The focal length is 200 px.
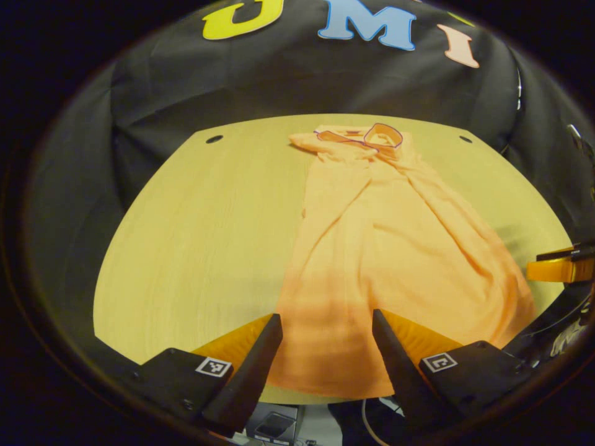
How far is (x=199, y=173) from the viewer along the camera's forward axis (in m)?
0.396

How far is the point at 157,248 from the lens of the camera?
0.261 meters

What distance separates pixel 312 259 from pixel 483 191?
39.7 cm

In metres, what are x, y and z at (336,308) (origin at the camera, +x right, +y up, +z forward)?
(0.036, -0.095, 0.174)

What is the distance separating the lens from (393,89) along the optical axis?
0.503 m

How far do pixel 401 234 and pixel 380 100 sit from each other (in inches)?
25.46

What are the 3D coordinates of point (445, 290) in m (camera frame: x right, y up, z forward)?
(0.164, -0.087, 0.165)

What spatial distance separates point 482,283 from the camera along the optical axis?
156 mm

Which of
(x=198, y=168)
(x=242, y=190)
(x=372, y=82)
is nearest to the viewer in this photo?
(x=242, y=190)

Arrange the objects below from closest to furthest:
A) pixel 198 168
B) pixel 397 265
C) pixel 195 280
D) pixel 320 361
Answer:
pixel 320 361 → pixel 397 265 → pixel 195 280 → pixel 198 168

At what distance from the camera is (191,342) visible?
0.530ft

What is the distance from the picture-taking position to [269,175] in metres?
0.353

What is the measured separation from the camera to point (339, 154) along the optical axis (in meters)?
0.348

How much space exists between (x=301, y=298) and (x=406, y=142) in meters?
0.450

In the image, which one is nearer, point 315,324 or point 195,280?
point 315,324

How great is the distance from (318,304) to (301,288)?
2.6 centimetres

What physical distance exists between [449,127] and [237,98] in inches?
32.97

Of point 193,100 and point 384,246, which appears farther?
point 193,100

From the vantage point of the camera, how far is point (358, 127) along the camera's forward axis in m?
0.470

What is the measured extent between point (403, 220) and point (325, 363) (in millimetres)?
219

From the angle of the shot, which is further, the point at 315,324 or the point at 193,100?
the point at 193,100

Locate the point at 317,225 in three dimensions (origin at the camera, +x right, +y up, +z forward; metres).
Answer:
(0.024, -0.004, 0.240)

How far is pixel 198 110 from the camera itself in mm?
556
